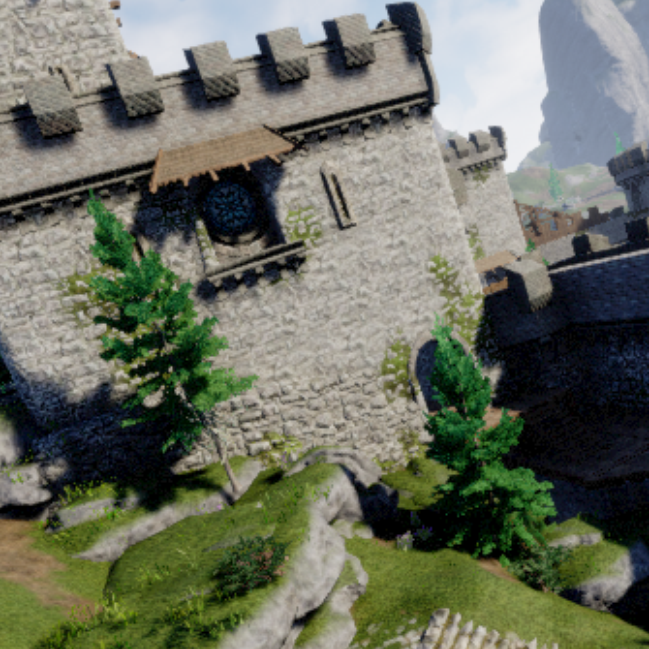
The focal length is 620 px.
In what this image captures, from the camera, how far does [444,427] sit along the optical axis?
62.3ft

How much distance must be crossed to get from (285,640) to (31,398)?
563 inches

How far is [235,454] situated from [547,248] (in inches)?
2196

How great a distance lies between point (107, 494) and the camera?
69.1 ft

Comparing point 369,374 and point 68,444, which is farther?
point 369,374

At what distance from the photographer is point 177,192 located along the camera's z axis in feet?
83.0

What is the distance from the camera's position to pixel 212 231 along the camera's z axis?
1027 inches

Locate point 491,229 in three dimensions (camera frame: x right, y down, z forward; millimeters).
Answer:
(17908, -9751, 66549)

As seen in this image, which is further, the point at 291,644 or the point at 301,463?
the point at 301,463

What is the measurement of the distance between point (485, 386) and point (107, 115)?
16.8 m

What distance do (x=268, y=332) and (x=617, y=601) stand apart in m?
16.2

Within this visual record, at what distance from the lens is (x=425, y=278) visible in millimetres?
28227

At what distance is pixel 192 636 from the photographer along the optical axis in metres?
13.2

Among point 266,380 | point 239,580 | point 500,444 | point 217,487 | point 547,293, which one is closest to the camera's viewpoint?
point 239,580

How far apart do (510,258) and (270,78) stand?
45.8m

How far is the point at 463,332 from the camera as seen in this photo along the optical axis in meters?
28.7

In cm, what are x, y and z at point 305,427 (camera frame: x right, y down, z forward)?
(-74, 436, 2551)

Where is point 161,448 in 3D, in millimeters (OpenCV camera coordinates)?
(-5614, 4427, 21721)

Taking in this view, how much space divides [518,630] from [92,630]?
35.1ft

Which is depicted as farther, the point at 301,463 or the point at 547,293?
the point at 547,293

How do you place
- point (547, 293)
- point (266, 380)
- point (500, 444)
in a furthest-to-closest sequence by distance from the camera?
1. point (547, 293)
2. point (266, 380)
3. point (500, 444)

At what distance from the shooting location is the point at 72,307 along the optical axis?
942 inches

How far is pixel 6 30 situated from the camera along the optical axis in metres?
29.1
